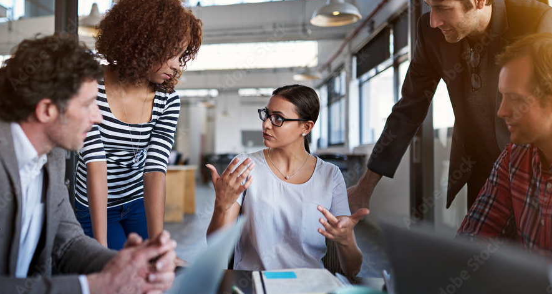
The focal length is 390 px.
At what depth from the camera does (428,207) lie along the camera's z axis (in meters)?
3.45

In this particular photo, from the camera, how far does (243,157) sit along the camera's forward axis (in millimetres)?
1749

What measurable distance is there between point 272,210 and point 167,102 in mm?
660

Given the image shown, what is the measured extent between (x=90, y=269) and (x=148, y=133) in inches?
30.3

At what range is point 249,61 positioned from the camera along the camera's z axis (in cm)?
1178

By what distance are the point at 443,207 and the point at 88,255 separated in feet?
11.8

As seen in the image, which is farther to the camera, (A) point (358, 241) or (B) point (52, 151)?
(A) point (358, 241)

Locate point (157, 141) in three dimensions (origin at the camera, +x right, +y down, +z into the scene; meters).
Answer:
(-0.51, -0.02, 1.69)

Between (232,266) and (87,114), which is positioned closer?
(87,114)

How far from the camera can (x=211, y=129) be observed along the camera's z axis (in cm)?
1916

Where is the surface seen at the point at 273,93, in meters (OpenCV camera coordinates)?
(-0.01, -0.26, 1.90)

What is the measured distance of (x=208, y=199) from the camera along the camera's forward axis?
365 inches

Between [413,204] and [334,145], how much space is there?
22.4ft

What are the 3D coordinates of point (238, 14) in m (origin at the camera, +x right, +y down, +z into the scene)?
(-0.80, -2.83, 8.36)

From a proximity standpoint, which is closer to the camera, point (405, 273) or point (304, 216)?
point (405, 273)

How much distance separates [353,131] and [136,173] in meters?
6.97

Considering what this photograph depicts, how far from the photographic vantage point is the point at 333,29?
326 inches

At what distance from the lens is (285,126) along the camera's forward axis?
1.78 metres

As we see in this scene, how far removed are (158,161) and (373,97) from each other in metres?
6.01

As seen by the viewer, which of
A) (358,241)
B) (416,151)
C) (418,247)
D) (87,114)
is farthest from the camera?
(358,241)

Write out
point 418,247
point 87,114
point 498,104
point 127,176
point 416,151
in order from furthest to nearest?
point 416,151 > point 127,176 > point 498,104 > point 87,114 > point 418,247

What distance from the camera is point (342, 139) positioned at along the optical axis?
30.9 ft

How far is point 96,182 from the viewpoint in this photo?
149 centimetres
